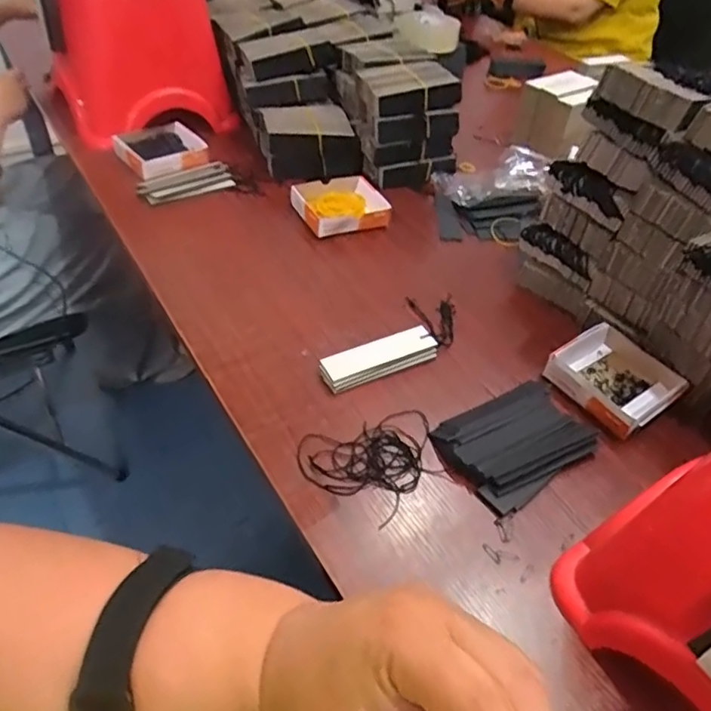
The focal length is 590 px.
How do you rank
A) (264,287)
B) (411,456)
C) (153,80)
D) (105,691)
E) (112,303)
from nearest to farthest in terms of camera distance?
(105,691) → (411,456) → (264,287) → (153,80) → (112,303)

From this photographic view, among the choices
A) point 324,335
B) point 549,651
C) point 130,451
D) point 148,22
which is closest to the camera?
point 549,651

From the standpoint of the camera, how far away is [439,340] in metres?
0.673

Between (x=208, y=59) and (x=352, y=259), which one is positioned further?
(x=208, y=59)

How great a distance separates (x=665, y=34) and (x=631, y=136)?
1373 millimetres

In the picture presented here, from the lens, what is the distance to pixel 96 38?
863mm

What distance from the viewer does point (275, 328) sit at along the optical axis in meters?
0.676

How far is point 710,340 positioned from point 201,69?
88.4cm

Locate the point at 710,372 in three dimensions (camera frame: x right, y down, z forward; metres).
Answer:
(0.353, 0.017, 0.591)

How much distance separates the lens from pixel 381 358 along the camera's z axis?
63.0cm

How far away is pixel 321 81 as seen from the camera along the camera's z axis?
942mm

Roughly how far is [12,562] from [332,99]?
0.847m

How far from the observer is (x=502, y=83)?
4.240ft

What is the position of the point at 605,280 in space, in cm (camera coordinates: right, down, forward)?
(29.1, -8.7, 69.0)

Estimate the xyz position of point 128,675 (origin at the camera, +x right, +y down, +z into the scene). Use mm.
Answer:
(-96, 136, 252)

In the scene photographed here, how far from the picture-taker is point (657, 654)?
1.305ft

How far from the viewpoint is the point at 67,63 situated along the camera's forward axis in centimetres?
89.7

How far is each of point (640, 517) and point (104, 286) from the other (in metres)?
0.994

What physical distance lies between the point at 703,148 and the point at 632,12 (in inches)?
50.88

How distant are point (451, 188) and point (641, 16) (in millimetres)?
1125

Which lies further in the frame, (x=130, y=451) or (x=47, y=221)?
(x=130, y=451)

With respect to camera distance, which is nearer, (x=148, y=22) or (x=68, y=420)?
(x=148, y=22)

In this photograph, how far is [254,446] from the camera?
55.9 cm
